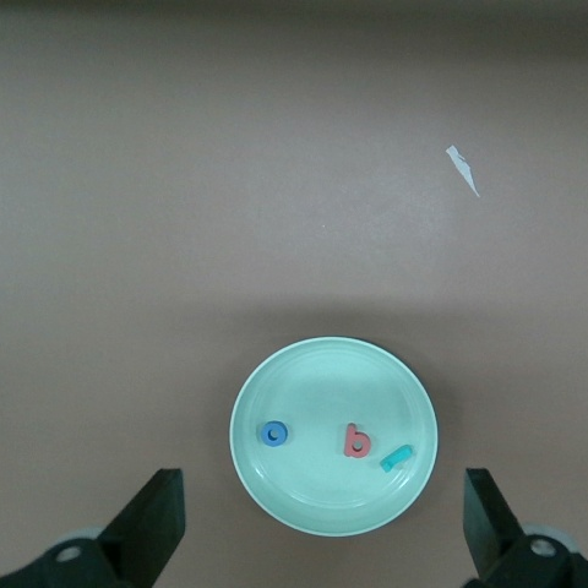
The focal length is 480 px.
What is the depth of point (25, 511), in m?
0.493
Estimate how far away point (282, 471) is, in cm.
47.8
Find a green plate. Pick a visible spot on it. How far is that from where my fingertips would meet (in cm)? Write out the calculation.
Where the fingertips would meet: pixel (325, 478), depth ~ 16.4 cm
Green plate: pixel (322, 385), depth ~ 47.0 cm
Forward = object depth - fingertip depth = 47.0 - 16.4 = 30.6 cm
Right of the fingertips ~ -2.2 cm
Down from the fingertips ~ 2.3 cm
Straight-line distance = sqrt(forward**2 + right**2 + down**2) = sqrt(30.6**2 + (-2.2)**2 + 2.3**2) = 30.8 cm
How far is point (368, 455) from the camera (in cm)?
47.5
